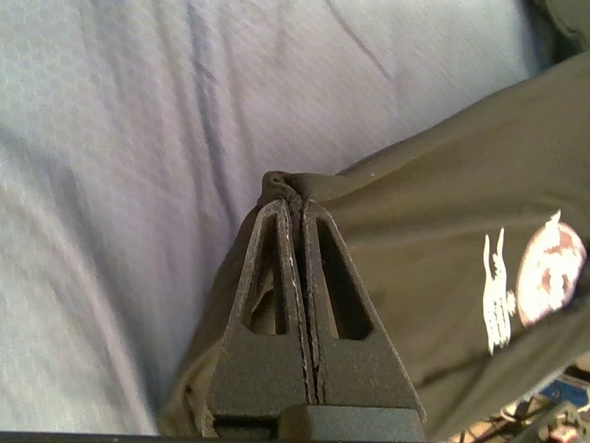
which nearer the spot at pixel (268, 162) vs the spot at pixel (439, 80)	spot at pixel (268, 162)
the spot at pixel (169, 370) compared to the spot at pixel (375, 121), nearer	spot at pixel (169, 370)
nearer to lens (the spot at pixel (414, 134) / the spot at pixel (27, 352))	spot at pixel (27, 352)
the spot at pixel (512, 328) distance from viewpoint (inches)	16.0
